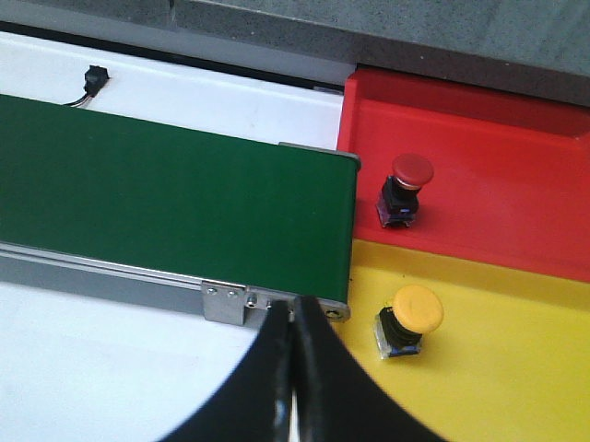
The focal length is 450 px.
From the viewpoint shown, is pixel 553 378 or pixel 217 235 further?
pixel 553 378

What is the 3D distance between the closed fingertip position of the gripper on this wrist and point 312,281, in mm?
230

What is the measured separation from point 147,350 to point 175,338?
0.077 ft

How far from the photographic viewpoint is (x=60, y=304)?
38.6cm

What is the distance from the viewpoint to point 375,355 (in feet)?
1.271

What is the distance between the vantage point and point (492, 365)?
39.1 centimetres

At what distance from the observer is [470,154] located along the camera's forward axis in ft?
1.766

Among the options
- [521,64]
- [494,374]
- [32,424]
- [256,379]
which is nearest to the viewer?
[256,379]

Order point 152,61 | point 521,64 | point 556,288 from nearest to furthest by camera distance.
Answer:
point 556,288 → point 521,64 → point 152,61

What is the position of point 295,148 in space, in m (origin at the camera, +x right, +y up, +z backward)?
(0.003, 0.057, -0.422)

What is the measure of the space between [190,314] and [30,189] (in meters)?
0.164

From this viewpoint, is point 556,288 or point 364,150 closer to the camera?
point 556,288

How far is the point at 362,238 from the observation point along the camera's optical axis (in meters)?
0.417

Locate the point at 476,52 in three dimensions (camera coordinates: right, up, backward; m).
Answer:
(0.201, 0.172, -0.500)

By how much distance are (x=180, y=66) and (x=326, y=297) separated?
383mm

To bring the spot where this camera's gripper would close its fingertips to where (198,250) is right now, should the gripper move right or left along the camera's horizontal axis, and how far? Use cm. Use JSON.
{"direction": "left", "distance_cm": 7.5}

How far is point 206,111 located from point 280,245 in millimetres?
245

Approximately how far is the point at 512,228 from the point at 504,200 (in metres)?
0.038

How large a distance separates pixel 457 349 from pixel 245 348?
0.600 ft

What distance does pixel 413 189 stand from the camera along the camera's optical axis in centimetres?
41.5

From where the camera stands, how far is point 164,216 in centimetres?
36.5

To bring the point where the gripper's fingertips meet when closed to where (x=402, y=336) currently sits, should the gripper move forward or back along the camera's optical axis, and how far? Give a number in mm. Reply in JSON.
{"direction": "forward", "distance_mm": 235}

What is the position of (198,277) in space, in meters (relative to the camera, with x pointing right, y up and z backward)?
(-0.069, -0.050, -0.338)

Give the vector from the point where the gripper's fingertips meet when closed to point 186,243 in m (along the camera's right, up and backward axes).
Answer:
(-0.085, 0.006, -0.237)

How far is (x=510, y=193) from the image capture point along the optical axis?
508mm

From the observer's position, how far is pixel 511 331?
1.346 feet

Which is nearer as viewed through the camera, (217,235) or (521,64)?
(217,235)
